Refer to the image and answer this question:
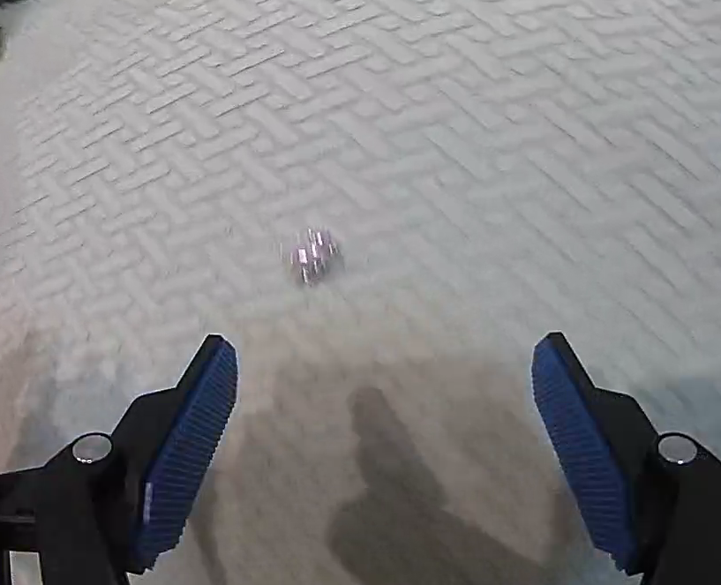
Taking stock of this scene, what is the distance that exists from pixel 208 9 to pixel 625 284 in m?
0.210

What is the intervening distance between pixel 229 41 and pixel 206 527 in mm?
195

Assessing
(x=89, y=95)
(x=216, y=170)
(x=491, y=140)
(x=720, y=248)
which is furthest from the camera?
(x=89, y=95)

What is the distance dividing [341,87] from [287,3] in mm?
55

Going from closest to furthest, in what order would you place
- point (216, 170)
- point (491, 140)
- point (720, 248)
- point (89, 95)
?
point (720, 248), point (491, 140), point (216, 170), point (89, 95)

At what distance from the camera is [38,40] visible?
265mm

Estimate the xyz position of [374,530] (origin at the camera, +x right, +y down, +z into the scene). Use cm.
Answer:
(0.4, 7.6, 16.2)

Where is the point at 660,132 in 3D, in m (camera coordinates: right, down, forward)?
(0.097, -0.048, 0.151)

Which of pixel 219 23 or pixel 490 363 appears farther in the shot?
pixel 219 23

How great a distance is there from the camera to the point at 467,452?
0.518ft

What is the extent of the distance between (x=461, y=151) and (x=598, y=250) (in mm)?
55

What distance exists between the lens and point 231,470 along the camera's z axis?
7.01 inches

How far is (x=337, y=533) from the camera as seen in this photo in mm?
165

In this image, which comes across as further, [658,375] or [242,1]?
[242,1]

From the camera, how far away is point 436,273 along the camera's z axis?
6.67 inches

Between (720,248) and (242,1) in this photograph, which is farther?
(242,1)

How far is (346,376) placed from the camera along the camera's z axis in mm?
172

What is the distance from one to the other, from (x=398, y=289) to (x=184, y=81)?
13.3 cm

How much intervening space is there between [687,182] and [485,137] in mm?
68

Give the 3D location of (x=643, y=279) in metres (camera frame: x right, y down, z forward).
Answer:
(0.084, -0.001, 0.148)

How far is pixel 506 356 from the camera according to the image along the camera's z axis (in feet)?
0.521

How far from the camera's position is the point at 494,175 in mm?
168

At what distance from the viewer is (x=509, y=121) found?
17.0 centimetres
